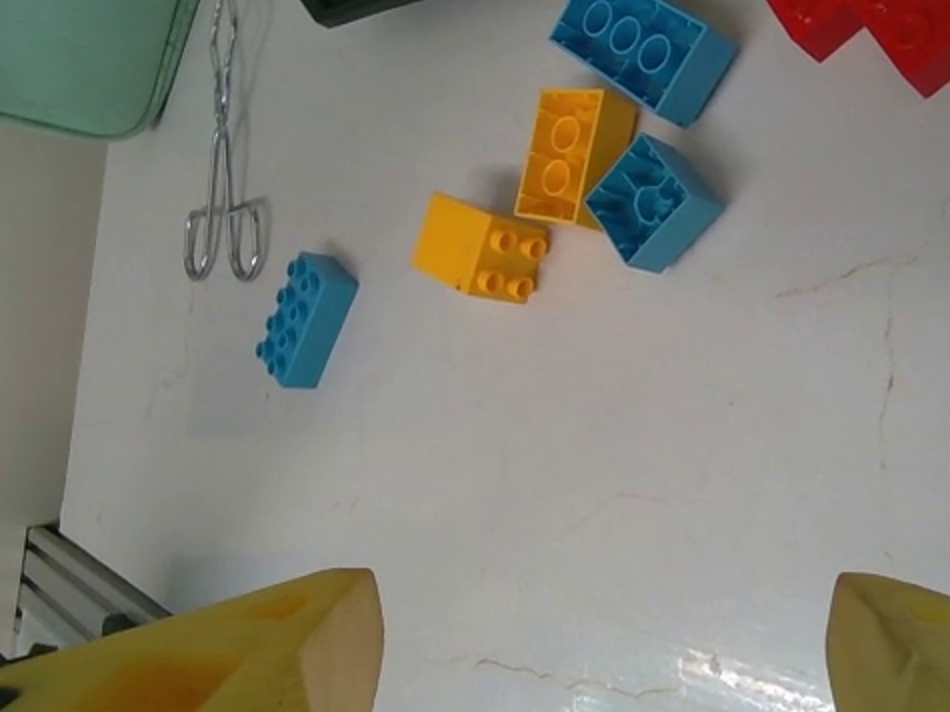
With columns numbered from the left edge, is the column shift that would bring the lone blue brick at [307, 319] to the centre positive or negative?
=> Positive
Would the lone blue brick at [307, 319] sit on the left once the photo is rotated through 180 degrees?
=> No
